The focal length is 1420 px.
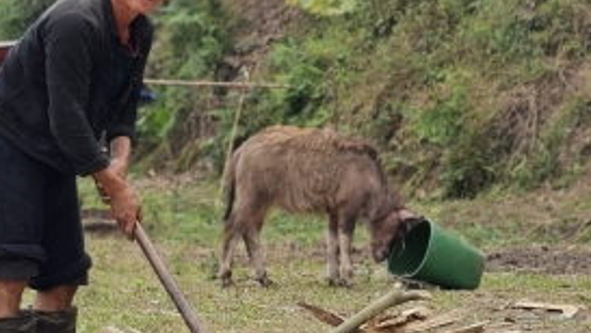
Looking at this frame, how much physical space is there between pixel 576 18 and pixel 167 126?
8.11m

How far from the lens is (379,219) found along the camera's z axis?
12239mm

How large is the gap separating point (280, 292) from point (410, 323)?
20.3 ft

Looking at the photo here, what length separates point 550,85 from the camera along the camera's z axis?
1919 centimetres

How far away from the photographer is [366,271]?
13.4 meters

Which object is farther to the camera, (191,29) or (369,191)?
(191,29)

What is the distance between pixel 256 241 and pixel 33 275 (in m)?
6.33

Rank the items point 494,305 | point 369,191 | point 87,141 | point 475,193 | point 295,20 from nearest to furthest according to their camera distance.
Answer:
point 87,141, point 494,305, point 369,191, point 475,193, point 295,20

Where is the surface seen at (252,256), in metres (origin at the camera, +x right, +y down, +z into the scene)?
(-0.37, 0.77, 12.17)

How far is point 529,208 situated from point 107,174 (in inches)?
461

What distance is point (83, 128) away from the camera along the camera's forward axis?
5570 millimetres

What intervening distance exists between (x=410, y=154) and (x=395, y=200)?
7.50 m

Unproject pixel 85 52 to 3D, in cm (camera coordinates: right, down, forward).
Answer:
(-83, -45, 561)

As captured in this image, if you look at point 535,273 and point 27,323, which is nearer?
point 27,323

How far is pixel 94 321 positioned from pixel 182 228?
7.95m

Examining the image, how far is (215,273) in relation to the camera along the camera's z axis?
1272cm

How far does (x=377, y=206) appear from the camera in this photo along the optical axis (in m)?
12.2

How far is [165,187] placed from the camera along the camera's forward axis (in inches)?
899

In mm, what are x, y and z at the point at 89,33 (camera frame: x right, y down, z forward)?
(-819, -530, 5625)

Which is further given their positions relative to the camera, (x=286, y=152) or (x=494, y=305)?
(x=286, y=152)

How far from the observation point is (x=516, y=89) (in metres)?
19.3

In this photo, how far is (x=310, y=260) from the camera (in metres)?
14.4

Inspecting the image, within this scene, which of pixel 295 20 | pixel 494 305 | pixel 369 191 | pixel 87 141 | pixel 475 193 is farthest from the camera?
pixel 295 20
